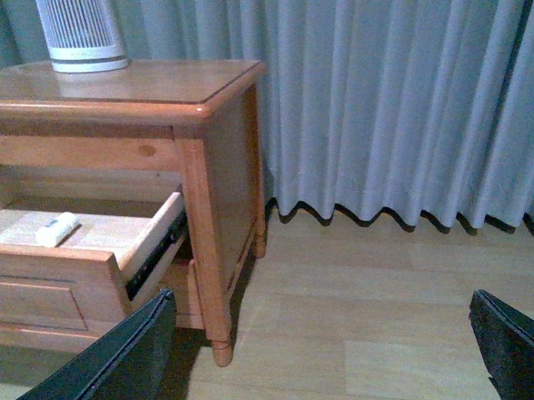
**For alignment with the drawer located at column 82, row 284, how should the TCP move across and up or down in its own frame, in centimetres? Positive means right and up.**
-21.2, -15.7

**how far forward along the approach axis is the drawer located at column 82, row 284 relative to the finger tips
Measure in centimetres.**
19.6

